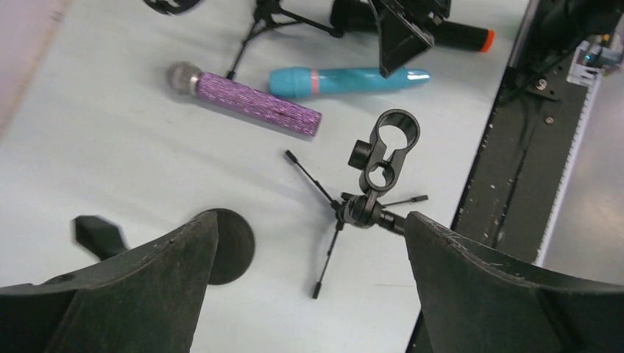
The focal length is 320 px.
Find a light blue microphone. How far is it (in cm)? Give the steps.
Position in the image: (295, 82)
Edges: (269, 82), (425, 82)
Apparent span = 425 - 269 = 156 px
Physical span: about 23.0 cm
Distance from the camera = focal length * physical span / apparent span = 320 * 23.0 / 156 = 47.2 cm
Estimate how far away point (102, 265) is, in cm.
8.5
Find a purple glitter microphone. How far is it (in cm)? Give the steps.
Position in the image: (219, 91)
Edges: (168, 72), (319, 123)
Apparent span = sqrt((319 - 168)^2 + (123 - 72)^2) = 159 px
Physical span: about 23.3 cm
Distance from the camera = focal length * physical span / apparent span = 320 * 23.3 / 159 = 46.9 cm
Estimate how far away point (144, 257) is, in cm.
8.9
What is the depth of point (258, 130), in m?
0.488
